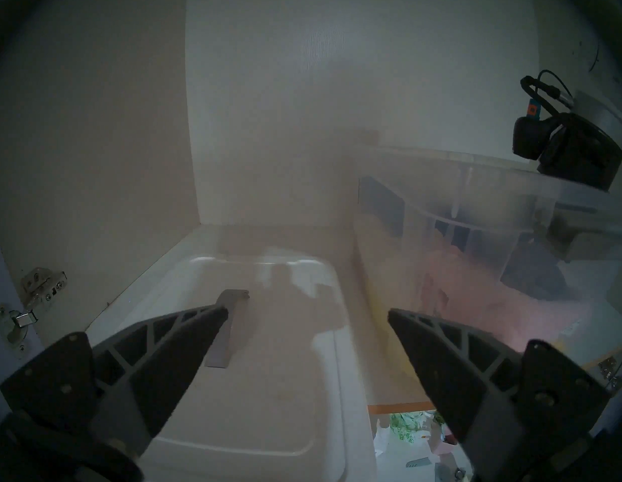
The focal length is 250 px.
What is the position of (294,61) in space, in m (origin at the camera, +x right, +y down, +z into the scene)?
(-0.039, -0.421, 0.528)

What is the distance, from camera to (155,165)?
1.468 ft

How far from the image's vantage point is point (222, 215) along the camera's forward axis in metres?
0.67

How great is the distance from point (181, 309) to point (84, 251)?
157mm

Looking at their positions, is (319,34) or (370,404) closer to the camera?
(370,404)

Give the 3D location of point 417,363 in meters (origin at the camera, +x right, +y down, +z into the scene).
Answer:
(0.039, 0.045, 0.085)

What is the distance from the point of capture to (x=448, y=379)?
69 millimetres

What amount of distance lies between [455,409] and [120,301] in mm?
449

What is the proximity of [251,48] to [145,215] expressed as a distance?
1.461 ft

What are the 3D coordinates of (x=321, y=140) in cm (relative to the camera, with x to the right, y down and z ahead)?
(2.7, -25.2, 60.3)

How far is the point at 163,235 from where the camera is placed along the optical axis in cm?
49.4

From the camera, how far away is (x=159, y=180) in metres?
0.47

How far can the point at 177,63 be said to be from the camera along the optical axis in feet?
1.56

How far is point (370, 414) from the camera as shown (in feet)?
0.72

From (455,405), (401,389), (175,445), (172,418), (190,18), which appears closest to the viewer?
(455,405)

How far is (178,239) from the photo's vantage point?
0.56 m

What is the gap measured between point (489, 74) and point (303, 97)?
499 millimetres

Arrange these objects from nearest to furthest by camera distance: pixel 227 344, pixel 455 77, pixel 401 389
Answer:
pixel 401 389 < pixel 227 344 < pixel 455 77

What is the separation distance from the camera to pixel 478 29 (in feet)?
1.59

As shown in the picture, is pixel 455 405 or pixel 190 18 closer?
pixel 455 405

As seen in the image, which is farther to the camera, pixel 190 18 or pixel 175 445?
pixel 190 18

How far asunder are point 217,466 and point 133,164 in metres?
0.45

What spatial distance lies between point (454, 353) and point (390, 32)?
69.9cm
